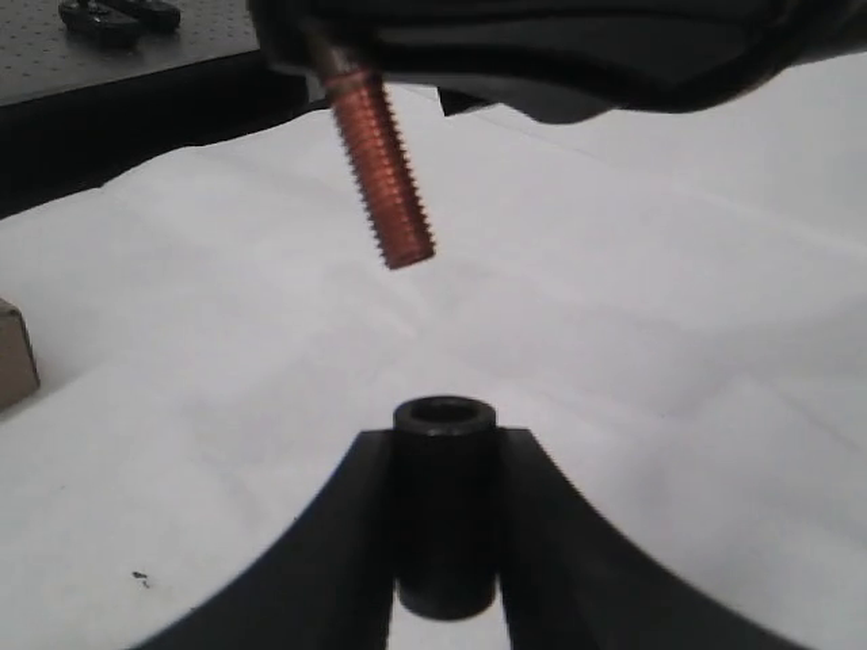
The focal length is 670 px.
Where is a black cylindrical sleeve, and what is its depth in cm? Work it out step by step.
Position in the image: (443, 511)
Opposite edges: (444, 396), (444, 620)
Span in the image = 620 − 396 = 224 px
Real span ≈ 3.6 cm
Distance = focal length × real span ÷ span in the image = 670 × 3.6 ÷ 224 = 10.8 cm
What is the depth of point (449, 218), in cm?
54.8
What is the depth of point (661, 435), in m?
0.373
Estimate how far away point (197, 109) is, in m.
0.665
